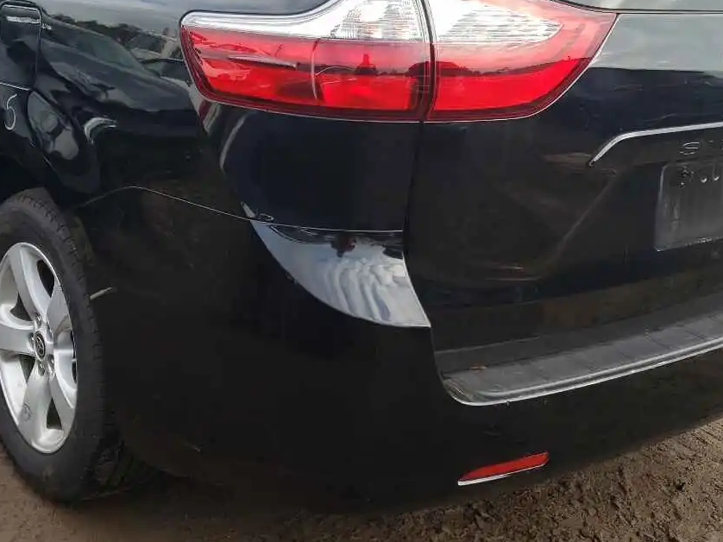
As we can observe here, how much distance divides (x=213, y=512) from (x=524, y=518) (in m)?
0.79

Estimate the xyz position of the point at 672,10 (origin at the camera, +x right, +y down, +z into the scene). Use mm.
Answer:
(568, -476, 1837)

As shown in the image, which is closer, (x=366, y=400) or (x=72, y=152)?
(x=366, y=400)

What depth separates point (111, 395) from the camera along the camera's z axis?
2078 mm

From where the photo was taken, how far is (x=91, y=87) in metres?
1.95

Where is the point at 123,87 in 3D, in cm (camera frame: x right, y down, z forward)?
(-45, -35, 187)

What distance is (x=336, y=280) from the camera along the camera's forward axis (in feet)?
5.41

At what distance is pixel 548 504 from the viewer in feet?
8.85

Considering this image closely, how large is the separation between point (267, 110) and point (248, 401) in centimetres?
52

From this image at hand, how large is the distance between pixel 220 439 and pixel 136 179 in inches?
20.0

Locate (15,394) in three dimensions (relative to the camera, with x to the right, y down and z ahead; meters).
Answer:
(-0.90, 0.32, 2.58)

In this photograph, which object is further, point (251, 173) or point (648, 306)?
point (648, 306)

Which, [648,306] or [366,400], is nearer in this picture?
[366,400]

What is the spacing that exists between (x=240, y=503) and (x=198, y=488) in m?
0.12

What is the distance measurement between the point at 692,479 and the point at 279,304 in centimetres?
168

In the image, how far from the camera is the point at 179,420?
1924 millimetres

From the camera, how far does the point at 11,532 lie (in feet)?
7.95

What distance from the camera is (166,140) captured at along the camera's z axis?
5.84 ft

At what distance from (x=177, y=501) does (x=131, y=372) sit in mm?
707

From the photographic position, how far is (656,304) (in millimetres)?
2042

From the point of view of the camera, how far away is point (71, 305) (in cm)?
213
